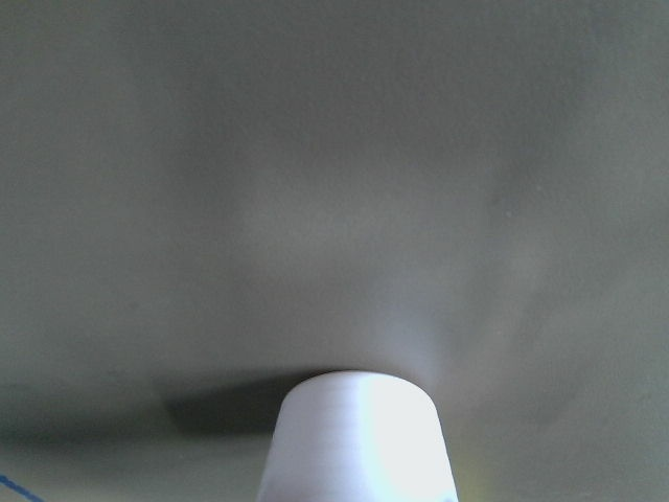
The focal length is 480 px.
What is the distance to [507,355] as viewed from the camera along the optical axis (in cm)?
15.8

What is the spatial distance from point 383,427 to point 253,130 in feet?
0.33

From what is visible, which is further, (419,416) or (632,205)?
(419,416)

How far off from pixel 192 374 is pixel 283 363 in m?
0.04

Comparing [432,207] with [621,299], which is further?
[621,299]

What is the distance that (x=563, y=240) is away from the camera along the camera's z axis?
0.385 feet

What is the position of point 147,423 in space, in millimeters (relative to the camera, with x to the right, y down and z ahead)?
(-82, 76, 212)

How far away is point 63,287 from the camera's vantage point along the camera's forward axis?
0.458ft

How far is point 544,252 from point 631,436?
13.5 cm

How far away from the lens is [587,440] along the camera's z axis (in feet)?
0.68

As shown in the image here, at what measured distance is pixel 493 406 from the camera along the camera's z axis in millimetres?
186

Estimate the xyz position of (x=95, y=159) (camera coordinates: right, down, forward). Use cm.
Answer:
(-5.2, -1.9, 10.5)

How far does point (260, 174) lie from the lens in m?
0.11

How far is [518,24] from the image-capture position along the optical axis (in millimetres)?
80

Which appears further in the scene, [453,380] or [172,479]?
[172,479]

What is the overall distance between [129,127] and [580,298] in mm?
122

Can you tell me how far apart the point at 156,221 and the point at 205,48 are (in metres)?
0.05

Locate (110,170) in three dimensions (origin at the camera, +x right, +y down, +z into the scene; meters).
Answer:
(-0.050, -0.017, 0.107)

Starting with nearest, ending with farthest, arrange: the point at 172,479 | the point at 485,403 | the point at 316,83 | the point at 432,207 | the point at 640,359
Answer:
the point at 316,83
the point at 432,207
the point at 640,359
the point at 485,403
the point at 172,479

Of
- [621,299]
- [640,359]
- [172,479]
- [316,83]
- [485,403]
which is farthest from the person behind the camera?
[172,479]

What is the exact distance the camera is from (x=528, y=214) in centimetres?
11.2

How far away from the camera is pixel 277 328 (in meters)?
0.15
